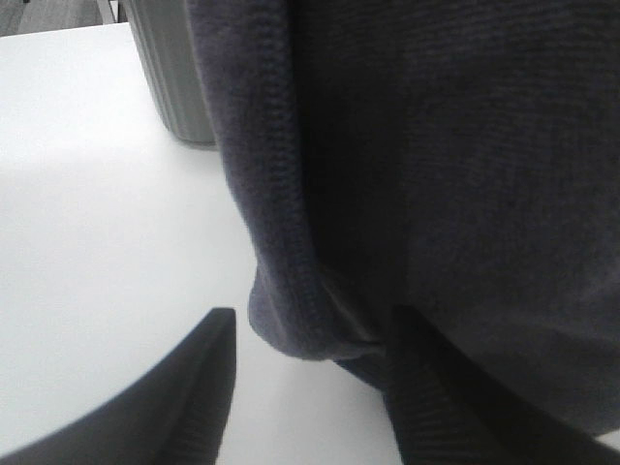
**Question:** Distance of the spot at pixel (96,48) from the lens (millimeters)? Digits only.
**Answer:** 429

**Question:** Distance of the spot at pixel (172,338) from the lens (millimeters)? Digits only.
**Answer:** 244

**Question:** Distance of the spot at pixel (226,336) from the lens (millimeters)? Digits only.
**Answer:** 107

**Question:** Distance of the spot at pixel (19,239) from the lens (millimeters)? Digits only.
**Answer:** 290

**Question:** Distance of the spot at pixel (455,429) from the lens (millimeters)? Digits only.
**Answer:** 76

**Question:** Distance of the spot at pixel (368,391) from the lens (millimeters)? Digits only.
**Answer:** 211

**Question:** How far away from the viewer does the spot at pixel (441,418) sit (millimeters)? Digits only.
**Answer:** 83

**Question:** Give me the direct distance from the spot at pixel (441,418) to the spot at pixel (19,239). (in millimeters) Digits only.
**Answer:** 285

